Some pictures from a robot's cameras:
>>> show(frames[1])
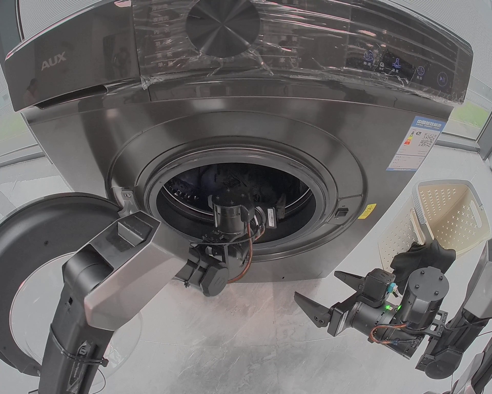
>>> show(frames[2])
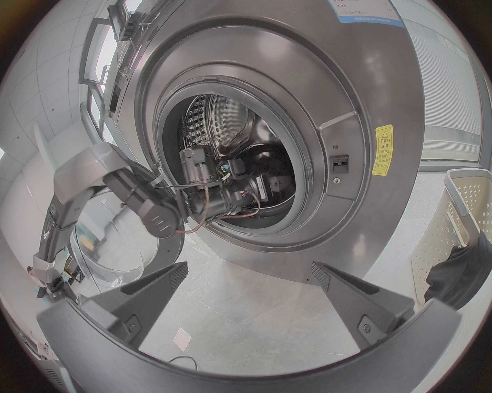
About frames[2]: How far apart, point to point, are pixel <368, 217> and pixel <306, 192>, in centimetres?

9.7

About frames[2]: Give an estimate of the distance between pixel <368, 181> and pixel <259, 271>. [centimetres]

50.4

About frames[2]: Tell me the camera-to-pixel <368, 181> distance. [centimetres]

11.5

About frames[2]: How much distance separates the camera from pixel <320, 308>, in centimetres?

30.3

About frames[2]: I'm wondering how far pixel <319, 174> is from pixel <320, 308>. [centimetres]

43.2

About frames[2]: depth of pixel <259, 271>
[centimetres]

49.5

